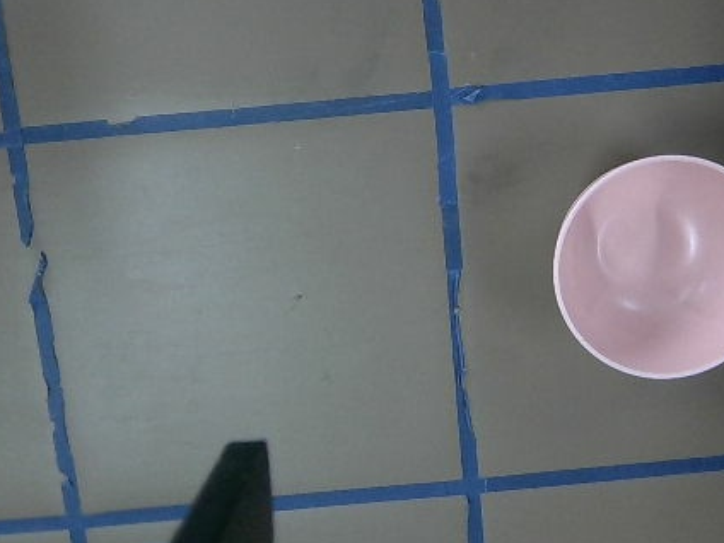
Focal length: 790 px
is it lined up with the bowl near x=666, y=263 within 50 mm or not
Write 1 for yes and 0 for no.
0
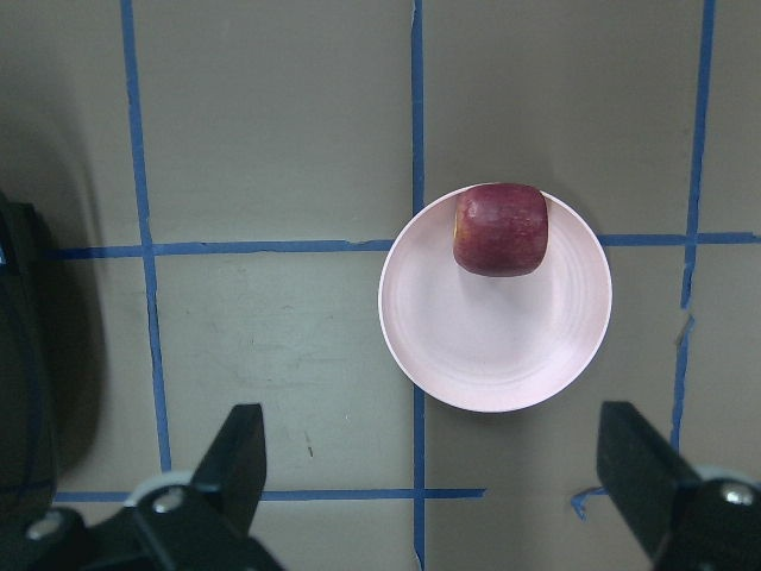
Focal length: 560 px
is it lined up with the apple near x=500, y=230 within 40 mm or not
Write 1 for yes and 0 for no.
0
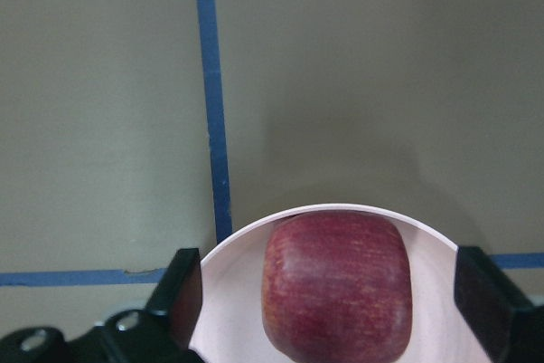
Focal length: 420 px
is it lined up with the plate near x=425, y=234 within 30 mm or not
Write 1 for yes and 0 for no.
0
